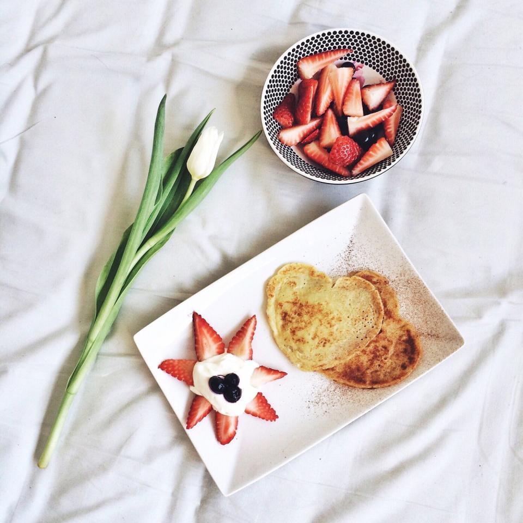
Compute the real length of the white rectangular plate. Answer in millimetres. No need to be exact.

259 mm

Planning a pinch grasp on the golden brown pancake at pixel (x=382, y=348): how wide is it (millimetres)? No need to be exact.

90 mm

Tell me the width of the strawberry slice star arrangement in the real world. Answer in millimetres. No need to be exact.

115 mm

The pancake at pixel (x=321, y=315) less wide than 300 mm?

yep

Measured side to side, is the black and white patterned bowl at pixel (x=377, y=70) larger than 280 mm?

nope

If you stretched a string from the white rectangular plate at pixel (x=300, y=388) straight to the strawberry slice star arrangement at pixel (x=224, y=378), how long would it be (millimetres)? No need to be exact.

78 mm

